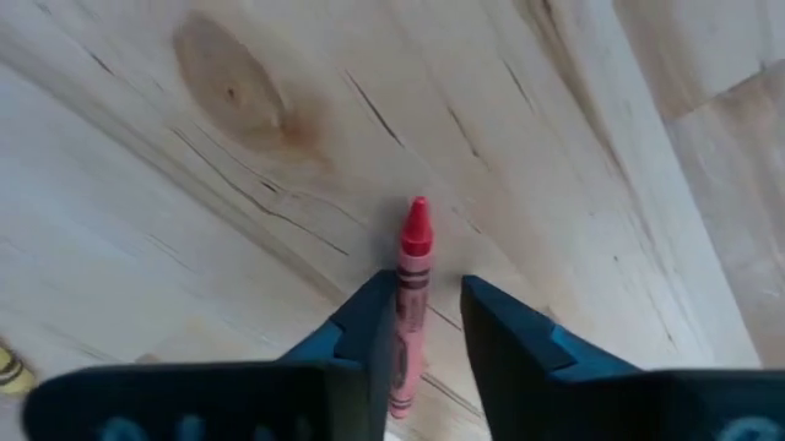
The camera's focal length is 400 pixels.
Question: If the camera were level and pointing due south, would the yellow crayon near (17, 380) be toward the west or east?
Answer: east

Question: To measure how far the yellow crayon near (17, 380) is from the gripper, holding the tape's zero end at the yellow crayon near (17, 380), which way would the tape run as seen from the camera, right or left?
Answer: right

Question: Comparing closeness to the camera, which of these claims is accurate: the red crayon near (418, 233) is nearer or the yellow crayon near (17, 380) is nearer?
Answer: the red crayon is nearer

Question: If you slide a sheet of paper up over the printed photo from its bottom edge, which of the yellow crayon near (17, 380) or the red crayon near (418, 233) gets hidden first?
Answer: the yellow crayon

